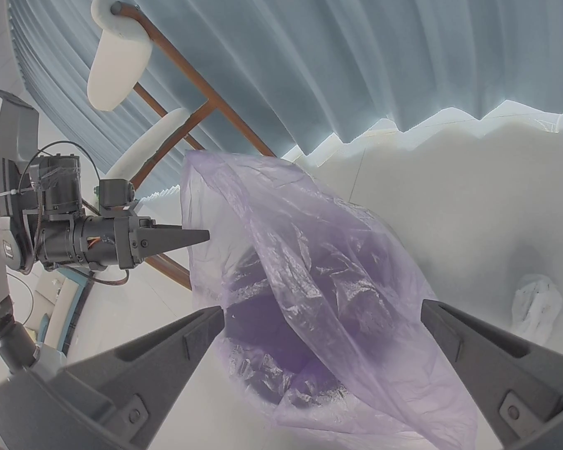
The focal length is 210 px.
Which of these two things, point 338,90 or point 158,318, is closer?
point 338,90

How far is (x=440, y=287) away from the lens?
0.31m

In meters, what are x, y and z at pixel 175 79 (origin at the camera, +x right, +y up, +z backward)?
(-0.444, 0.548, -0.710)

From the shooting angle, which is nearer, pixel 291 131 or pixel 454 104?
pixel 454 104

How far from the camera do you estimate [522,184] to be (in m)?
0.26

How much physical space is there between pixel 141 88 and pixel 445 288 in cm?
100.4

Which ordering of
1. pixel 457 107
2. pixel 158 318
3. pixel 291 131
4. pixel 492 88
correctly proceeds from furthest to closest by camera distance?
pixel 158 318, pixel 291 131, pixel 457 107, pixel 492 88

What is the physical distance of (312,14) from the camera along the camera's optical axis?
38.7 cm

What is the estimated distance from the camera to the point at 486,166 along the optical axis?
33.5 cm

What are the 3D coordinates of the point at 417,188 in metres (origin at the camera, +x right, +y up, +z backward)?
(0.322, 0.084, -0.441)

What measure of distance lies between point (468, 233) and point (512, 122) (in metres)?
0.38

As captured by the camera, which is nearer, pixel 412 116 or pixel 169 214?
pixel 412 116

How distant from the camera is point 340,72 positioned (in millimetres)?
497

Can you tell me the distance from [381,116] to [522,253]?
56.9cm

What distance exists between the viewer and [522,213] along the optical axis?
24.4cm

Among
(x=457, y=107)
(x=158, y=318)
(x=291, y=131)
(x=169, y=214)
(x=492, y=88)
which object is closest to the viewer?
(x=492, y=88)

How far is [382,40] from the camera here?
1.114 feet

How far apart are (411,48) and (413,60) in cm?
3.0

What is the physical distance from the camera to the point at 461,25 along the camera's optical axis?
224 millimetres

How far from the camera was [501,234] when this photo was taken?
0.862 ft

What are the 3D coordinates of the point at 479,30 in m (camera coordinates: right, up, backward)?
(0.390, 0.402, -0.209)

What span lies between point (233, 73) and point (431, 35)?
615 mm

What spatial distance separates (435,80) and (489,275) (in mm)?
512
